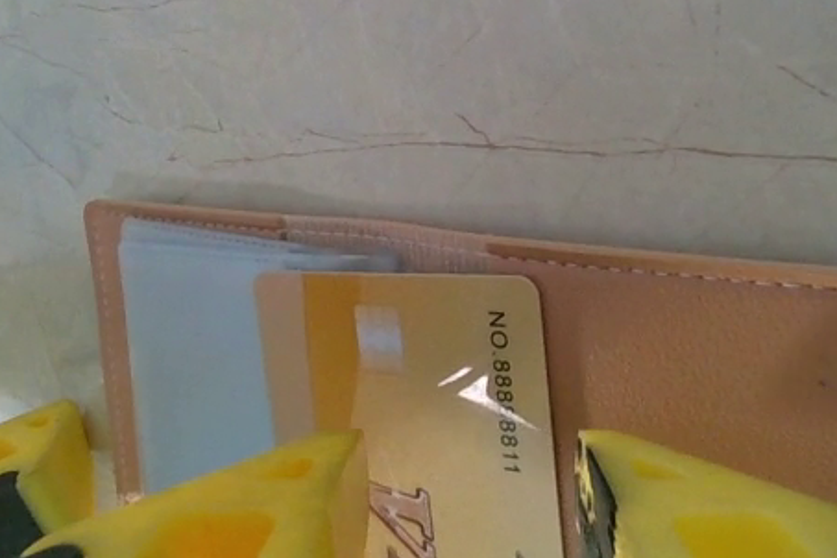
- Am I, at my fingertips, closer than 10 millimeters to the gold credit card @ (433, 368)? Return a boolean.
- False
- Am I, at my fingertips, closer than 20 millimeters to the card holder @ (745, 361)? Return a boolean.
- False
